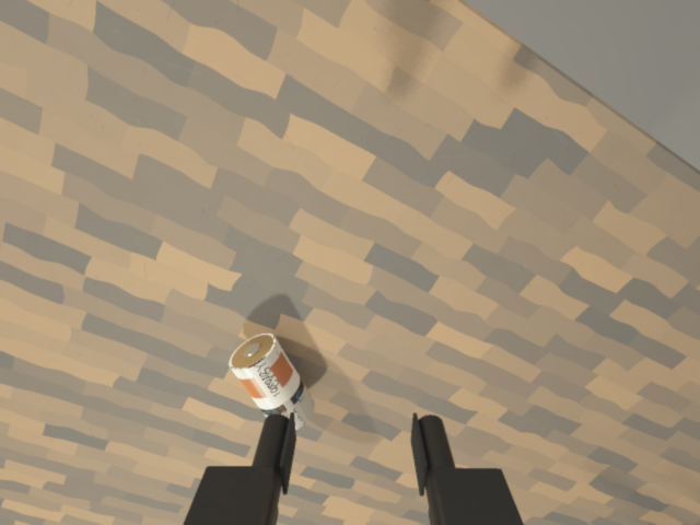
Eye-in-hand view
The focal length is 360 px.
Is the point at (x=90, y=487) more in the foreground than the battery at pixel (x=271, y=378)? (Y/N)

N.

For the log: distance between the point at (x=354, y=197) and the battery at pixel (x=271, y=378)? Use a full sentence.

A straight line from the point at (x=354, y=197) to the battery at pixel (x=271, y=378) would be 4.8 inches long.

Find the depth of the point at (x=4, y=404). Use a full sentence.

Measured from the camera, the point at (x=4, y=404) is 10.7 inches away.

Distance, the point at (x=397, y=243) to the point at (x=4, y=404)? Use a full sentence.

Between the point at (x=397, y=243) and the point at (x=4, y=404), the distance is 12.3 inches.

